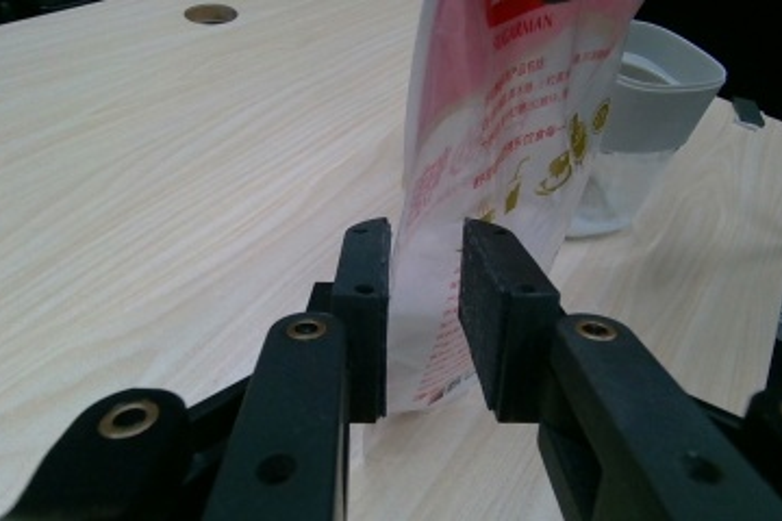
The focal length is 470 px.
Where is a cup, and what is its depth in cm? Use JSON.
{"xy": [661, 124], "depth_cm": 22.9}
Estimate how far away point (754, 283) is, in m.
0.29
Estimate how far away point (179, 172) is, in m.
0.29
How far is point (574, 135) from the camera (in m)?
0.13
